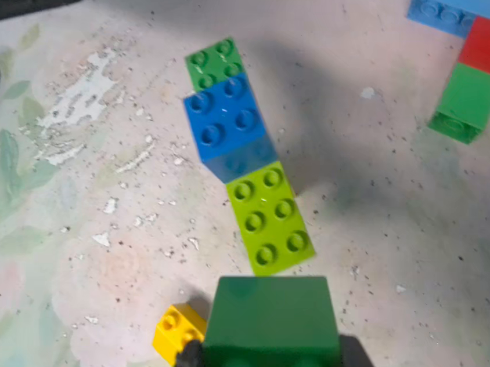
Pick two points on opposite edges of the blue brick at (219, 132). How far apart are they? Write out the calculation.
True size ≈ 3.2 cm
Edges: (195, 142), (261, 117)
Size in pixels = sqrt((261 - 195)^2 + (142 - 117)^2) = 71 px
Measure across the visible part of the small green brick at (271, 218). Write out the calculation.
True size ≈ 2.9 cm
Edges: (240, 229), (298, 209)
Size in pixels = sqrt((298 - 240)^2 + (229 - 209)^2) = 61 px
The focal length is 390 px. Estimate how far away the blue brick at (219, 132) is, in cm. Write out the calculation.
Distance from the camera = focal length * true size / size in pixels = 390 * 3.2 / 71 = 17.6 cm
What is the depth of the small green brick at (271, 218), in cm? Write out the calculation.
Distance from the camera = focal length * true size / size in pixels = 390 * 2.9 / 61 = 18.5 cm
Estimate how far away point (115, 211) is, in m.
0.318
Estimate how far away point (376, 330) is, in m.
0.260
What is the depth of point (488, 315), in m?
0.253
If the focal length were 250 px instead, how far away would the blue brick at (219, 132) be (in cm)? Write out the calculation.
Distance from the camera = focal length * true size / size in pixels = 250 * 3.2 / 71 = 11.3 cm
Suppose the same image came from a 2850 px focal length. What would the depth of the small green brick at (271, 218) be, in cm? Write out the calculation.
Distance from the camera = focal length * true size / size in pixels = 2850 * 2.9 / 61 = 135.5 cm
